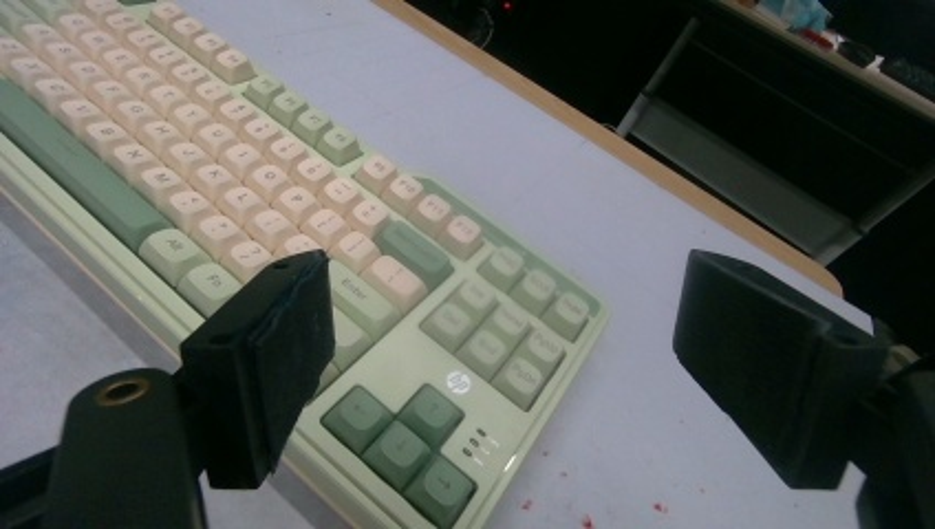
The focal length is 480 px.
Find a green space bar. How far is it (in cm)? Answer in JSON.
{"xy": [29, 126], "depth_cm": 20.5}
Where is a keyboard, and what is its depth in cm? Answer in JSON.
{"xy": [179, 166], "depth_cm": 21.9}
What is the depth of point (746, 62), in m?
1.370
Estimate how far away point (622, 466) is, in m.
0.225
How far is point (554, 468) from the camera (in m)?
0.212
